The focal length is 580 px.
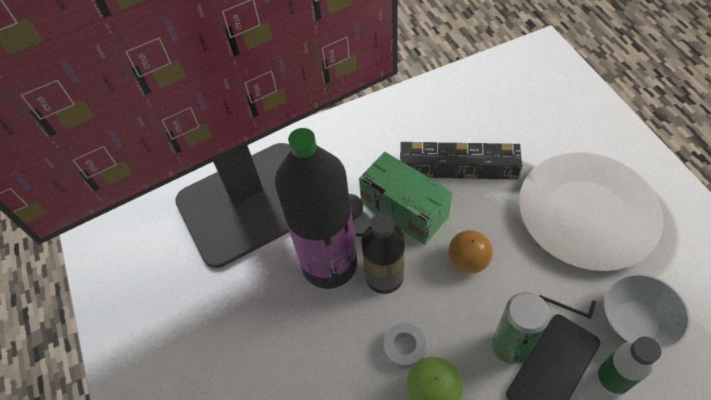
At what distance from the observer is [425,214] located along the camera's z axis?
0.854m

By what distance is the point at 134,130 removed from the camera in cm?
72.3

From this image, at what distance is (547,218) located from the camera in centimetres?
91.6

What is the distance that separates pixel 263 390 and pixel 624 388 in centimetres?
47.3

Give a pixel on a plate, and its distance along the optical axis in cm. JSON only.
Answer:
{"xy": [591, 211], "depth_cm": 91.9}

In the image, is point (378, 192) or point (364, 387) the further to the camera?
point (378, 192)

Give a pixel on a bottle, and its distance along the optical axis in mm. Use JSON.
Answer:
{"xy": [383, 255], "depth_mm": 770}

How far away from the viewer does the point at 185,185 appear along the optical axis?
3.277 feet

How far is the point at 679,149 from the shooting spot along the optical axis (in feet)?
5.626

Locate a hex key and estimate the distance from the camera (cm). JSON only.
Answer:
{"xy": [571, 309], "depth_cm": 83.5}

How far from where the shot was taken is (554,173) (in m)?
0.951

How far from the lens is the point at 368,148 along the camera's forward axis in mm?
1018

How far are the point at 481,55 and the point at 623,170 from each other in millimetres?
349

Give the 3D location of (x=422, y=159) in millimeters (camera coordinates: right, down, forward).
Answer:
(110, -65, 948)

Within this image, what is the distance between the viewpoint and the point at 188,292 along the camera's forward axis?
2.923 feet

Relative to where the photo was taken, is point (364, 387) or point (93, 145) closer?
point (93, 145)

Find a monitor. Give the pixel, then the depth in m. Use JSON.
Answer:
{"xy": [172, 105], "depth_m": 0.724}

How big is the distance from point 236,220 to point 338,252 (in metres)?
0.230

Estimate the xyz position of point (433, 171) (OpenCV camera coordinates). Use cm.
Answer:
(12.9, -4.7, 96.0)

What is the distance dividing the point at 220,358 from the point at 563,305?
50.0 cm

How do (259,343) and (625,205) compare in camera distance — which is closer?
(259,343)
